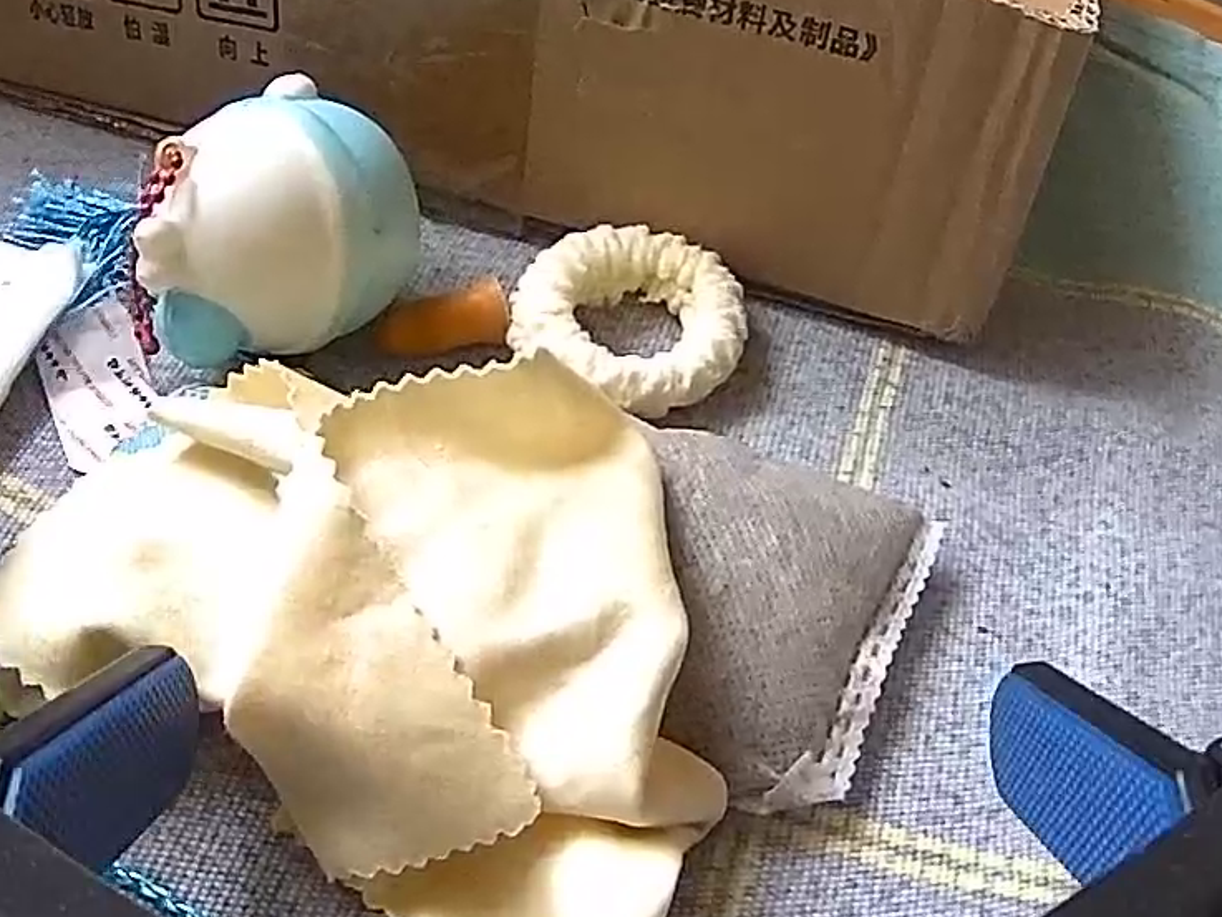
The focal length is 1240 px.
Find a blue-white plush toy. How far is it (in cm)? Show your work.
Position in the image: (286, 223)
Edges: (147, 290), (405, 161)
Size in pixels = sqrt((405 - 147)^2 + (290 - 161)^2) = 288 px
Actual size ≈ 4.8 cm
Depth = focal length * actual size / size in pixels = 1240 * 4.8 / 288 = 20.7 cm
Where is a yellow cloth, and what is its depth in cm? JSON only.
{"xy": [443, 621], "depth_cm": 14.4}
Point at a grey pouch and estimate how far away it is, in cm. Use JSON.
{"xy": [791, 604], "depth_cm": 17.8}
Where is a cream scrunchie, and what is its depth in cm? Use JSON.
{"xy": [634, 317], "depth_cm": 24.1}
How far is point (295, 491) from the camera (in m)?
0.148
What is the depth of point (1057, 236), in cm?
28.4
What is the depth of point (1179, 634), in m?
0.199
